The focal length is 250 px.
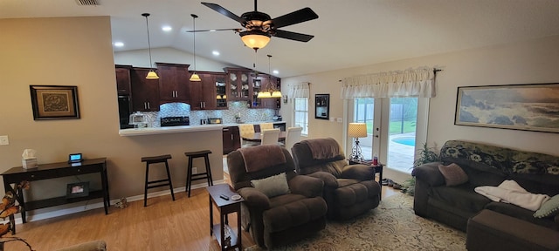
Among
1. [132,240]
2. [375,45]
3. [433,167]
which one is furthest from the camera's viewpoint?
[375,45]

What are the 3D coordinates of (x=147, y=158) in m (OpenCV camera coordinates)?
(-2.04, 0.51, 3.90)

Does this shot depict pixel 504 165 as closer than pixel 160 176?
Yes

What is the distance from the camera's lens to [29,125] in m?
3.36

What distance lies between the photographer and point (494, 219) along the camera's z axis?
99.3 inches

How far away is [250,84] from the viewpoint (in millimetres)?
7711

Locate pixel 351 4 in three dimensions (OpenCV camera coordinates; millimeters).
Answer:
(880, -1477, 3082)

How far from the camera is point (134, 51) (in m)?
6.20

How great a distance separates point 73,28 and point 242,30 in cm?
277

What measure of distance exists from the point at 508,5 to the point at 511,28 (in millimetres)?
553

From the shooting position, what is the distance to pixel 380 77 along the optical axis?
4832 millimetres

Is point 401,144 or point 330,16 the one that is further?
point 401,144

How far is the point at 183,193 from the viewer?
4.31 metres

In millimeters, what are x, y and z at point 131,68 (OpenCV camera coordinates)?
(-3473, -1342, 5922)

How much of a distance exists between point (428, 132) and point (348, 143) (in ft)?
6.08

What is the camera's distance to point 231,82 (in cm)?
743

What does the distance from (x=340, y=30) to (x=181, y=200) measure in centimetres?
365

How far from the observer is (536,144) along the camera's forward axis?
3.15 metres

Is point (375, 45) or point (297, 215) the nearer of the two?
point (297, 215)

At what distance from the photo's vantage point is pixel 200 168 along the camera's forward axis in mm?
4602

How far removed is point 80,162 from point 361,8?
426cm

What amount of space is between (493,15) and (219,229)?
3.95 meters

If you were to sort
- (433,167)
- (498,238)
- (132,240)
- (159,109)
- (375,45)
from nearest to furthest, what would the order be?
(498,238) → (132,240) → (433,167) → (375,45) → (159,109)
